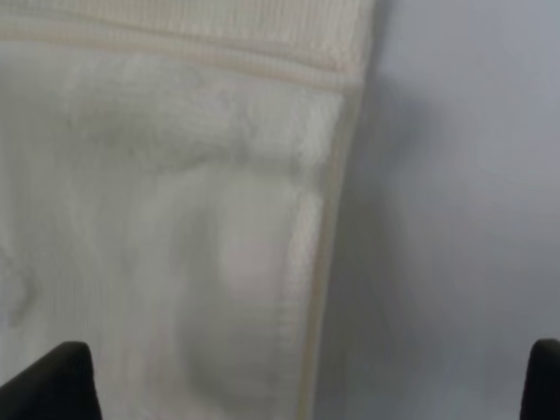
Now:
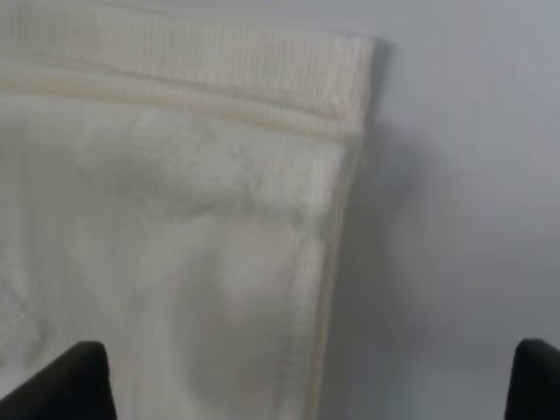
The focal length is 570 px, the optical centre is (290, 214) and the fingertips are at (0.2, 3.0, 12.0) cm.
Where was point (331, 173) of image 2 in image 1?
[329, 122]
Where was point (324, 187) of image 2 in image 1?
[322, 137]
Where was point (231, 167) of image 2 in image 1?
[224, 115]
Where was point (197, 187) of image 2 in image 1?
[188, 137]
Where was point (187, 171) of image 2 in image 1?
[177, 119]
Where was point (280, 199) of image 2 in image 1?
[275, 148]
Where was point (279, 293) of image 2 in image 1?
[275, 253]
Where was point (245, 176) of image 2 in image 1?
[239, 125]
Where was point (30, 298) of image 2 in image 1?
[15, 254]
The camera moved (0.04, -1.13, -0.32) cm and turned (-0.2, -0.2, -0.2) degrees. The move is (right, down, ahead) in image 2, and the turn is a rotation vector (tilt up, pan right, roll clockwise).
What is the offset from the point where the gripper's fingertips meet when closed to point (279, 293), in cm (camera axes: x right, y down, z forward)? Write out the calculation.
Match in image 1: (275, 253)
Lens distortion: small
Corrected for the turn = (275, 253) rotated by (0.2, 0.2, 0.2) degrees = (277, 251)
Disparity in y = 251 - 293 = -42 px
Pixels from centre = 251 - 214 = 37 px
Depth = (focal length · move down - pixels from centre · move ahead) / disparity = (570 · (-1.13) - 37 · (-0.32)) / (-42) = (-644.1 - (-11.84)) / (-42) = -632.26 / (-42) = 15.1 cm
Right of the camera = (x - centre x) · depth / focal length = (279 - 290) · 15.1 / 570 = -0.3 cm
Down from the camera = (y - centre y) · depth / focal length = (293 - 214) · 15.1 / 570 = 2.1 cm
From the fingertips = (right, down, depth) - fingertips = (-0.3, 2.1, 15.1) - (0.2, 3.0, 12.0) = (-0.5, -0.9, 3.1) cm
Would closing now pinch that exact spot? no
